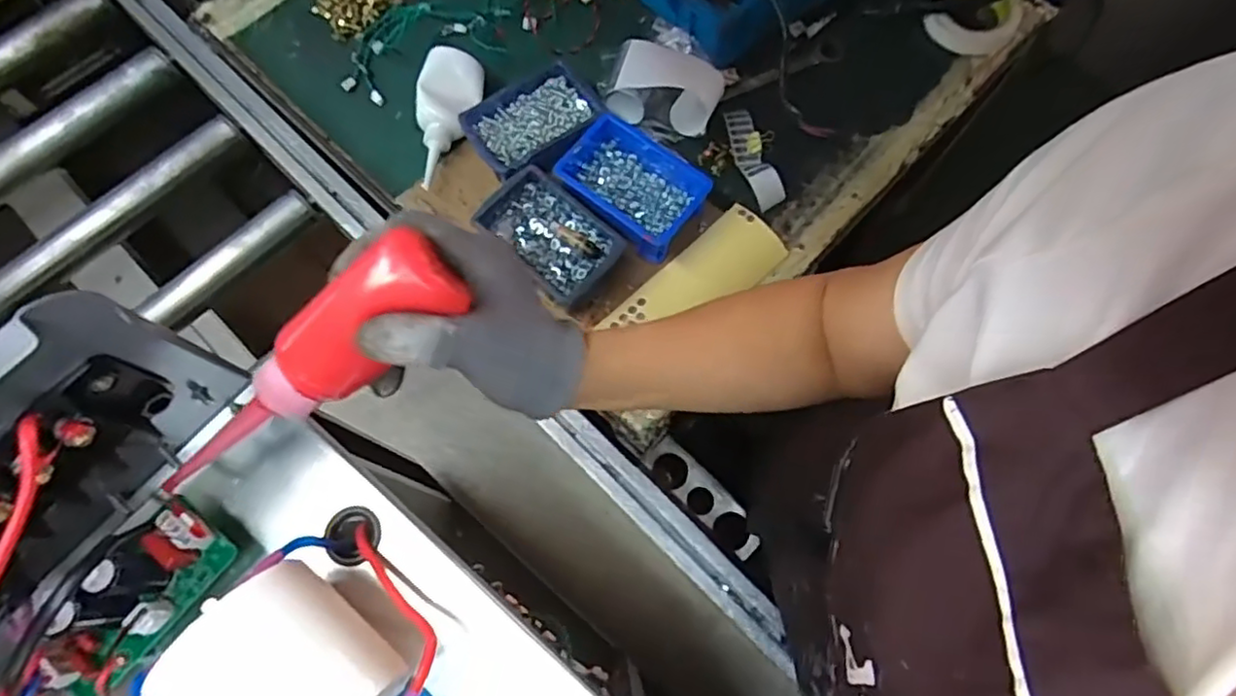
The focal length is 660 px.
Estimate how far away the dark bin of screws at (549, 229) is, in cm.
69.4
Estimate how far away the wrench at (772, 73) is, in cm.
79.6
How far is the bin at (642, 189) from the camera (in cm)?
71.2
